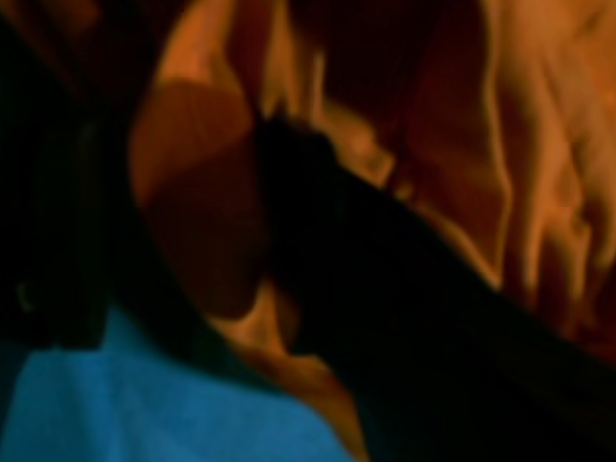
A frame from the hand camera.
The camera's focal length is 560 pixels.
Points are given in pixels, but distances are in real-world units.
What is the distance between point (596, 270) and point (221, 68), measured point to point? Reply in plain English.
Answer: approx 0.103 metres
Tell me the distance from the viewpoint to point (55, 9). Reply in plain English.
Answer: I'd say 0.088 metres.
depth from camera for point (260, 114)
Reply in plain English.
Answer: Close to 0.101 metres.
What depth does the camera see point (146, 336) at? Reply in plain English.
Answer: Estimated at 0.126 metres.
